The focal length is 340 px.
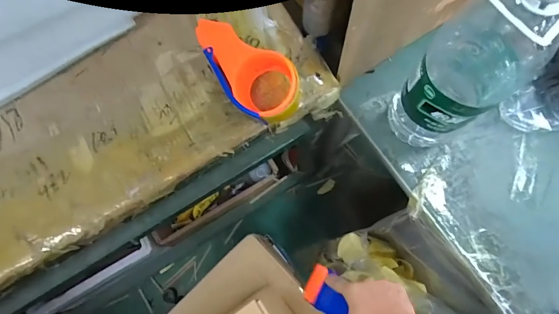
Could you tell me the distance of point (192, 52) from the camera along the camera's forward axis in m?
0.511

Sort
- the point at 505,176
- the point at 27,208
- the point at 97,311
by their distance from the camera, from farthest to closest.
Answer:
the point at 97,311 > the point at 505,176 > the point at 27,208

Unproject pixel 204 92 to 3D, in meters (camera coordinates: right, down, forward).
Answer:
(-0.107, -0.092, 0.491)

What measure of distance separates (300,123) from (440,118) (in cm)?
26.7

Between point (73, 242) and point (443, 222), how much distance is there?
52.4 centimetres

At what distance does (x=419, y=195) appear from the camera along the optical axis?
52.7 centimetres

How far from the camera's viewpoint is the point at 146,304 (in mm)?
1174

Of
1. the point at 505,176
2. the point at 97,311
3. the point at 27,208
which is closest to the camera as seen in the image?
the point at 27,208

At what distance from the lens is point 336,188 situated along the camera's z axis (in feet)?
4.076

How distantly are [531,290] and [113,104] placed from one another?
0.652m

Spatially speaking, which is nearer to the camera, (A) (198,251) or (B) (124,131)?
(B) (124,131)

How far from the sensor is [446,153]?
536mm

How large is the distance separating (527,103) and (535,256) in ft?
0.761

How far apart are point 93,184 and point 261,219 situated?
0.777m

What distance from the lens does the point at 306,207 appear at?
48.75 inches

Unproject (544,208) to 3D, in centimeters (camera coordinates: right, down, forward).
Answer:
(39.3, 7.7, 50.9)

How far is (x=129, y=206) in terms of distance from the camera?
0.464 m

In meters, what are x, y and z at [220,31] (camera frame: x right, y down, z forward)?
(-0.075, -0.159, 0.434)

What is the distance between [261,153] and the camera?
2.017 ft

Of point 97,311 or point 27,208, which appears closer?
point 27,208

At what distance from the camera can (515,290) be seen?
1.591ft

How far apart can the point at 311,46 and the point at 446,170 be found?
0.919ft

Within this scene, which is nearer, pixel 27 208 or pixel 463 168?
pixel 27 208
